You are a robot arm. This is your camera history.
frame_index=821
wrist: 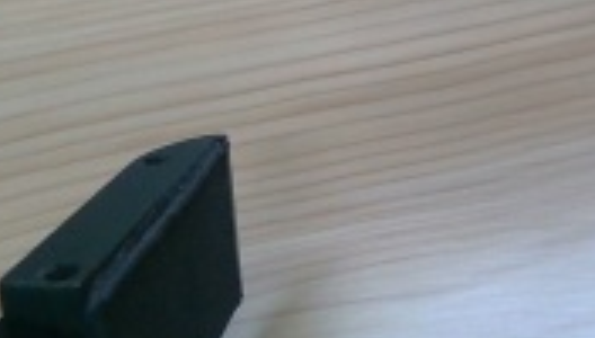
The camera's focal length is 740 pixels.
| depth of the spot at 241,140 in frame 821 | 13.2 centimeters |
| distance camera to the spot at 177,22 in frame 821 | 15.1 centimeters |
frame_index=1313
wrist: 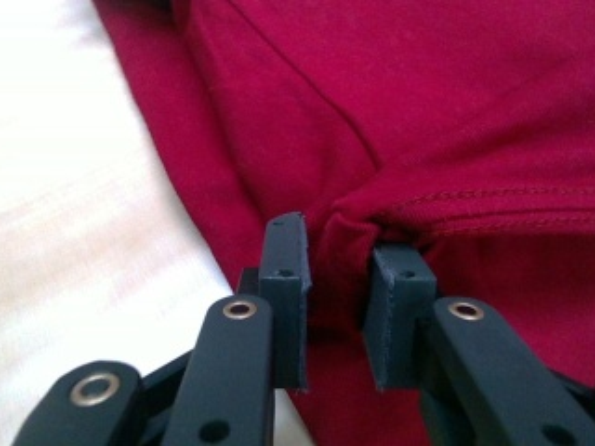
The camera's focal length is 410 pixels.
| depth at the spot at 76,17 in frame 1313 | 20.3 centimeters |
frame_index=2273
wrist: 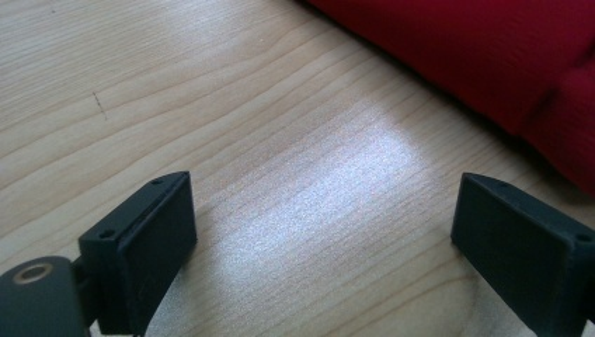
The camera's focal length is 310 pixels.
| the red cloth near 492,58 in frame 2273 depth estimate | 10.7 centimeters |
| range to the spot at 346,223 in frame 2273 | 10.6 centimeters |
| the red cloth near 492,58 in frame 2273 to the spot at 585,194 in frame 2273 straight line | 6.1 centimeters |
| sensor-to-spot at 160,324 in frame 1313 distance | 13.7 centimeters |
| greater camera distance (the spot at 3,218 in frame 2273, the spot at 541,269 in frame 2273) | the spot at 3,218 in frame 2273 |
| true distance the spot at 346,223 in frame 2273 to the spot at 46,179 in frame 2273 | 10.9 centimeters |
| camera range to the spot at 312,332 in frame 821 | 11.2 centimeters |
